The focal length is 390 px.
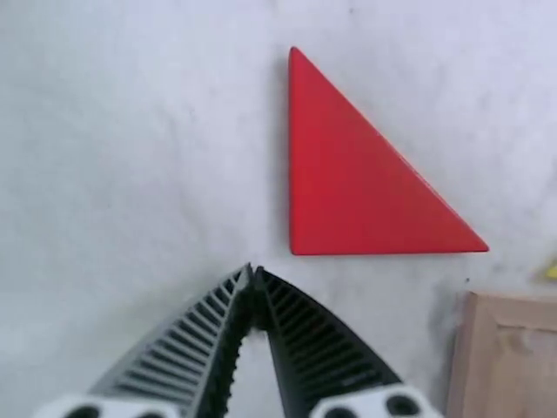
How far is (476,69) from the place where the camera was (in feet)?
0.454

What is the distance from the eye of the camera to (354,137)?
0.126m

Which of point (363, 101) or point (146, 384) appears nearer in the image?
point (146, 384)

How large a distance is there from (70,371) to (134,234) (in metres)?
0.048

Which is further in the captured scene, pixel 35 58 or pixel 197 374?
pixel 35 58

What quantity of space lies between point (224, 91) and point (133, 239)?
0.187 feet

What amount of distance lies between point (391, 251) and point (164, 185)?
7.7 centimetres

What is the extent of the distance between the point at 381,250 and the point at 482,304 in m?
0.039

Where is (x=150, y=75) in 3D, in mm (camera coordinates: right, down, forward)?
(-42, -44, 128)

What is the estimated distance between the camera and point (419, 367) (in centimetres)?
13.7

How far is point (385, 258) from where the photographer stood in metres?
0.135

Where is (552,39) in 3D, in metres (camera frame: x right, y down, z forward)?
(0.099, -0.061, 0.141)

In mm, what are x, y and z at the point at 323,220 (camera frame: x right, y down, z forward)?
(14, 4, 125)

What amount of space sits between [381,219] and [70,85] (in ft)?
0.356

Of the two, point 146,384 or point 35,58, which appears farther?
point 35,58

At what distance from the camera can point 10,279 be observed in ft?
0.409

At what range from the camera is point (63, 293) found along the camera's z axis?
12.6 centimetres

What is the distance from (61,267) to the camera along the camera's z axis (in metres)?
0.126

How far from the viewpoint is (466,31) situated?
0.138 metres

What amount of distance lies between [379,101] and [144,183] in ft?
0.274

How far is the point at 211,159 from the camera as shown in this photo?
0.130 metres
